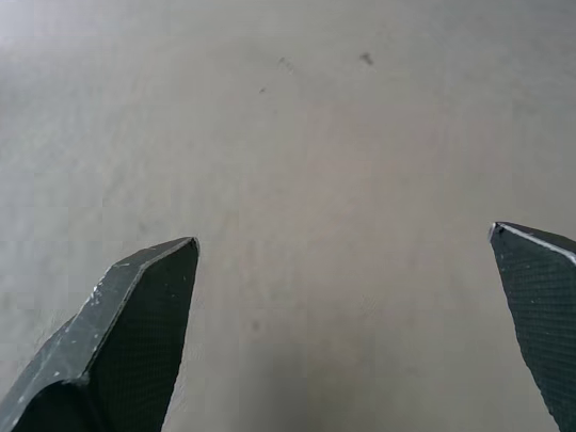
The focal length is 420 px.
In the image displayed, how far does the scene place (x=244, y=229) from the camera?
0.138m

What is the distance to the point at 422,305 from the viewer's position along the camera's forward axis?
12.1 centimetres

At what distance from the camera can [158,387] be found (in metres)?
0.077

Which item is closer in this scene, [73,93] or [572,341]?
[572,341]

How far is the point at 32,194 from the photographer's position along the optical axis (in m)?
0.143

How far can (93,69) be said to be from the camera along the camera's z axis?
0.182 m

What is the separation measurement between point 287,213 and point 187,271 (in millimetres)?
54

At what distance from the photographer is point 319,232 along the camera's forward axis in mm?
139

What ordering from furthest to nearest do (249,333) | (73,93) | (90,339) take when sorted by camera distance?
(73,93) > (249,333) > (90,339)

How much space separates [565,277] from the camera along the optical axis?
2.79 inches

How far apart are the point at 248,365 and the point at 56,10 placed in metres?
0.197

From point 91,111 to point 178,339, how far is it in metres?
0.116

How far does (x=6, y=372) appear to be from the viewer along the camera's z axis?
0.107 m

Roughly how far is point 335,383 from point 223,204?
0.069m

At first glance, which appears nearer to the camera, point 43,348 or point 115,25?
point 43,348

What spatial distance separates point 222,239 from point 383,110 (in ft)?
0.277

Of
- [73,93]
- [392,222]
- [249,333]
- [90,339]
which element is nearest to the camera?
[90,339]

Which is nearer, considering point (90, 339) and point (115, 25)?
point (90, 339)

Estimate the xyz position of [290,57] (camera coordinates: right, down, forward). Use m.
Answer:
(0.001, -0.071, 0.189)

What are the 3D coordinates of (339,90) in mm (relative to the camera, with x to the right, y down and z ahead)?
(22, -53, 176)

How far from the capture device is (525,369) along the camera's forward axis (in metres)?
0.096

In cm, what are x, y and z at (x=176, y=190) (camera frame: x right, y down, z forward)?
(-3.8, -0.9, 14.6)

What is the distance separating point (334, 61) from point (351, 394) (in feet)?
0.459
